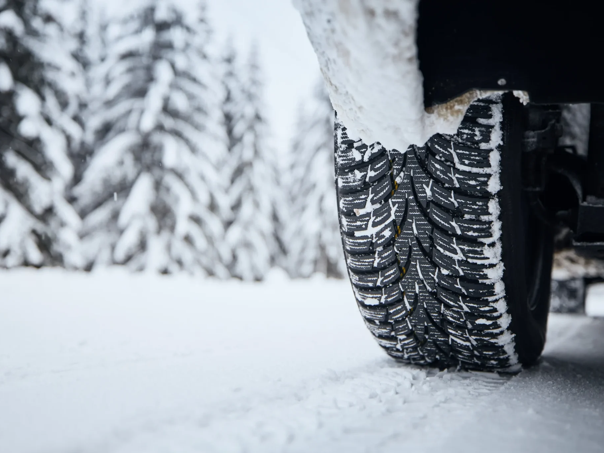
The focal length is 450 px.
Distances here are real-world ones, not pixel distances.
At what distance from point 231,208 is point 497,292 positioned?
47.9 ft

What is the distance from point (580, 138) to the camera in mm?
2233

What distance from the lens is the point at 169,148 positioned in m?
11.5

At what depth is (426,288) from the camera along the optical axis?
1312 mm

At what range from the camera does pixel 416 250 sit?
1.28 m

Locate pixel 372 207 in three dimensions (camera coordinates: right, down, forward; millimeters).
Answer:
(205, -56, 1300)

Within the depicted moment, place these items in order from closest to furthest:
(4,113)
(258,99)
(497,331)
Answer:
1. (497,331)
2. (4,113)
3. (258,99)

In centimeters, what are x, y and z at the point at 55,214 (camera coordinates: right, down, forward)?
(-583, -29, 1056)

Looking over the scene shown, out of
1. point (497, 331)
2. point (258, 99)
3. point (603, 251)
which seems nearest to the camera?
point (497, 331)

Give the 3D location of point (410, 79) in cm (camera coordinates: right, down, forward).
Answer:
(24, -32, 98)

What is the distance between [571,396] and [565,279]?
2.45 m

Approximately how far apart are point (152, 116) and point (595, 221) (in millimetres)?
11271

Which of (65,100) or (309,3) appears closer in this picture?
(309,3)

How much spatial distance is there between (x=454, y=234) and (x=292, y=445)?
0.69m

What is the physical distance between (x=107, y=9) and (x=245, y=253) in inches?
348

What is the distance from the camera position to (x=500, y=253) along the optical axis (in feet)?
4.02

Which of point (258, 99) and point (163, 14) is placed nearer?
point (163, 14)

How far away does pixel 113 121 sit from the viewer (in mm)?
12395

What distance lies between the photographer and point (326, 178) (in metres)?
15.0

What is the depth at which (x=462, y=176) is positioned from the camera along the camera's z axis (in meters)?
1.19

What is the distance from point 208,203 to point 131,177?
2.11 metres

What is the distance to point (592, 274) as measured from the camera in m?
3.07

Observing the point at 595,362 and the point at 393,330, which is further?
the point at 595,362
